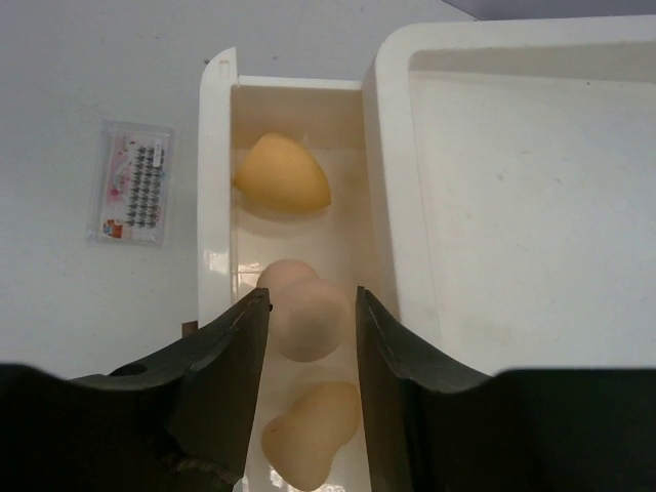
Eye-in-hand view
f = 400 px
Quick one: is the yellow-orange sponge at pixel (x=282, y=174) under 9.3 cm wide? yep
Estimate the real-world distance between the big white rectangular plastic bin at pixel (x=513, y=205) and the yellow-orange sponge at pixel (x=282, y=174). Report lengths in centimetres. ~11.4 cm
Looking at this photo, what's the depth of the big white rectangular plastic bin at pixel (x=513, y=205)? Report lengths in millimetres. ~187 mm
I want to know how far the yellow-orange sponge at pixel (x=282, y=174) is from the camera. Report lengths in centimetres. ~20.8 cm
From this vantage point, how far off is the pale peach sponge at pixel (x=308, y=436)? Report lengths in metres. ~0.193 m
